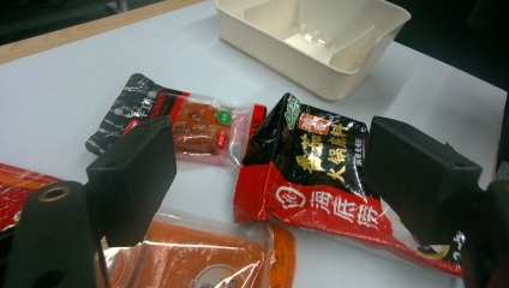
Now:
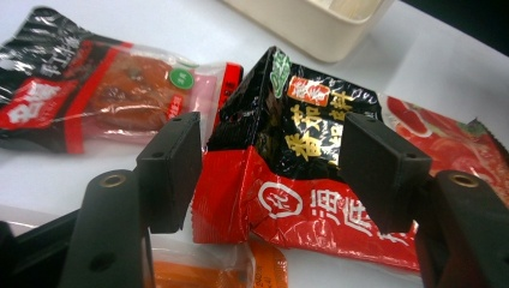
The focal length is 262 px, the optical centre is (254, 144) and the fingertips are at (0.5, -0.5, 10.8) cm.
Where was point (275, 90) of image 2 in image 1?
[288, 124]
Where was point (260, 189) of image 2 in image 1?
[277, 190]
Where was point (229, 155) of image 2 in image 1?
[257, 168]
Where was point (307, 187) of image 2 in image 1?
[309, 190]
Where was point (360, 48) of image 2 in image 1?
[360, 87]
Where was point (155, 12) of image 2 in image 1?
[202, 68]
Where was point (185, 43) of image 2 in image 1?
[224, 90]
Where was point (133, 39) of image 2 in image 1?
[189, 89]
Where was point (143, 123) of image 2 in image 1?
[201, 147]
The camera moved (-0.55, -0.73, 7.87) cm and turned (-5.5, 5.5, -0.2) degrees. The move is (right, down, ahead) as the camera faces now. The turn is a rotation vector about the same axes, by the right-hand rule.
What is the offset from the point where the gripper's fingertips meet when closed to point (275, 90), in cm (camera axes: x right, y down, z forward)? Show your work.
In image 1: (288, 124)
Lens distortion: small
With the camera's turn undone = (288, 124) rotated by (5.5, -5.5, 0.2) degrees = (263, 99)
Disparity in x = 263 - 275 = -12 px
Pixels from centre = 263 - 254 = 9 px
Depth = (focal length × move right - pixels from centre × move ahead) / disparity = (262 × (-0.55) - 9 × 7.87) / (-12) = (-144.1 - 70.83) / (-12) = -214.93 / (-12) = 17.9 cm
Right of the camera = (x - centre x) × depth / focal length = (275 - 254) × 17.9 / 262 = 1.4 cm
Down from the camera = (y - centre y) × depth / focal length = (90 - 144) × 17.9 / 262 = -3.7 cm
Offset = (right, down, depth) - fingertips = (1.4, -3.7, 17.9) - (0.5, -0.5, 10.8) = (0.9, -3.2, 7.1) cm
Between the fingers? no
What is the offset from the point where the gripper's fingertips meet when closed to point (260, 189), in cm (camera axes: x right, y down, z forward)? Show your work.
In image 1: (277, 190)
Lens distortion: small
With the camera's turn undone = (277, 190) rotated by (5.5, -5.5, 0.2) degrees = (252, 164)
Disparity in y = 164 - 189 = -25 px
Pixels from centre = 164 - 144 = 20 px
Depth = (focal length × move down - pixels from centre × move ahead) / disparity = (262 × (-0.73) - 20 × 7.87) / (-25) = (-191.26 - 157.4) / (-25) = -348.66 / (-25) = 13.9 cm
Right of the camera = (x - centre x) × depth / focal length = (260 - 254) × 13.9 / 262 = 0.3 cm
Down from the camera = (y - centre y) × depth / focal length = (189 - 144) × 13.9 / 262 = 2.4 cm
Offset = (right, down, depth) - fingertips = (0.3, 2.4, 13.9) - (0.5, -0.5, 10.8) = (-0.2, 2.9, 3.1) cm
Between the fingers? no
